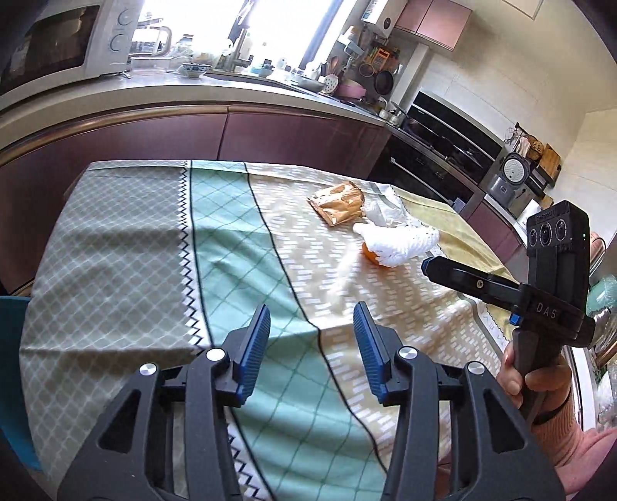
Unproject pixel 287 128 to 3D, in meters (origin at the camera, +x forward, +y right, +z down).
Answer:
(0.773, -0.088, -0.433)

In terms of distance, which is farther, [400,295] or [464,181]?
[464,181]

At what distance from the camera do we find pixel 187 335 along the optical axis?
0.138m

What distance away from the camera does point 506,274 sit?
0.501m

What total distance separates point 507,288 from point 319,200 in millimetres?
275

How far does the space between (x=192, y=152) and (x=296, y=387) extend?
585mm

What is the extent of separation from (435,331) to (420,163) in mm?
1646

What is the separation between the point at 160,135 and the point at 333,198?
1.360 ft

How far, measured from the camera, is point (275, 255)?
0.235 m

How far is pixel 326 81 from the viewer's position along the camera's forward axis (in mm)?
1405

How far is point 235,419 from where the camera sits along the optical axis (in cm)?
11.4

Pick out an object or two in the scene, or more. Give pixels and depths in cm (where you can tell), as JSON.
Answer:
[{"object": "crumpled white tissue", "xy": [386, 210]}, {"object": "teal chair", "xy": [16, 347]}, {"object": "oven", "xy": [418, 170], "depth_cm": 157.4}, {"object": "orange peel", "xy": [368, 254]}, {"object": "white foam fruit net", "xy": [401, 243]}, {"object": "crumpled brown wrapper", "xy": [339, 202], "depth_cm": 33.8}]

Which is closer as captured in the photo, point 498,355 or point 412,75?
point 498,355

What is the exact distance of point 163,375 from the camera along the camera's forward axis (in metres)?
0.066

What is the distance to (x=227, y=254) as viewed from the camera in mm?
210

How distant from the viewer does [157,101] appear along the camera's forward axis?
13.40 inches

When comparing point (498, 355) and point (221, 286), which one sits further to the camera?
point (498, 355)

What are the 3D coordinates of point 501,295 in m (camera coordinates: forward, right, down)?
(0.111, 0.119, 0.029)
